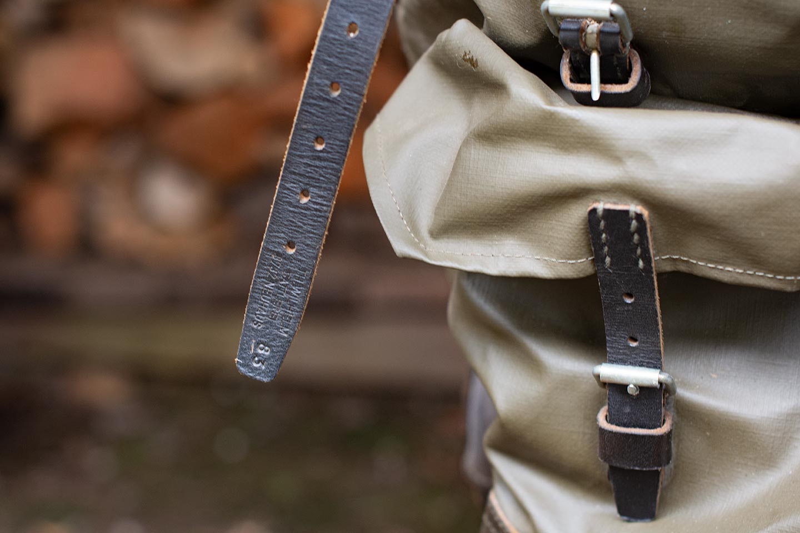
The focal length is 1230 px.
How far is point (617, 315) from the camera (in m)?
0.44
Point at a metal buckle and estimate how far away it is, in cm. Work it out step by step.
Position in the image: (634, 378)
Endpoints: (592, 371), (676, 386)
Span in pixels = sqrt((676 - 592)**2 + (386 - 371)**2) = 85 px
True span ~ 3.1 cm
Depth = focal length * true span / span in pixels = 1230 * 3.1 / 85 = 44.9 cm
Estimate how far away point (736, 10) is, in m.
0.41
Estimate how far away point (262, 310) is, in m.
0.47
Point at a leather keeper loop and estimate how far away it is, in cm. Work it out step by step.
Position in the image: (634, 444)
Endpoints: (600, 438), (671, 450)
Span in pixels = sqrt((671 - 600)**2 + (450 - 438)**2) = 72 px
True span ~ 2.6 cm
Depth = focal length * true span / span in pixels = 1230 * 2.6 / 72 = 44.4 cm
